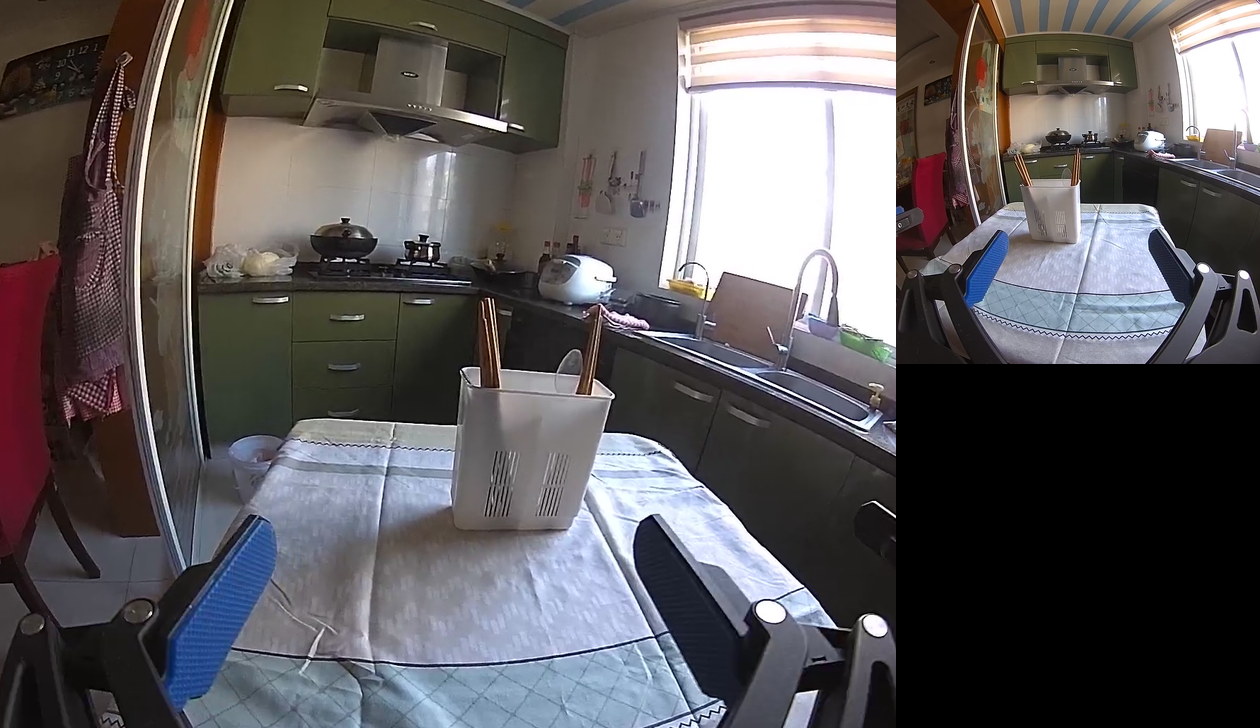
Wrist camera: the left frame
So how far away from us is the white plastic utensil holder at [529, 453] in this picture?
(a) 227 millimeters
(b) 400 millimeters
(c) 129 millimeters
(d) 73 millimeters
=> b
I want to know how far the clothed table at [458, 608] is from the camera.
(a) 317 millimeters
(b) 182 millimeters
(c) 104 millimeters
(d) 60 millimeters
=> a
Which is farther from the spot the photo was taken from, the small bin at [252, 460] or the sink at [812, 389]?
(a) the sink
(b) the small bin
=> b
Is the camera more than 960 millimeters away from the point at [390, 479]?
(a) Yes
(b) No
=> b
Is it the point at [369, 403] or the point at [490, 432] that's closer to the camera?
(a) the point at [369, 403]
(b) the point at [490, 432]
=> b
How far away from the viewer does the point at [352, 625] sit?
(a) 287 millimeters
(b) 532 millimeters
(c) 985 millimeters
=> a
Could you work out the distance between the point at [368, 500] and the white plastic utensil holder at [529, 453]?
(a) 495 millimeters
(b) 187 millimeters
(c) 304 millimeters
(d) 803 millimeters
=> b
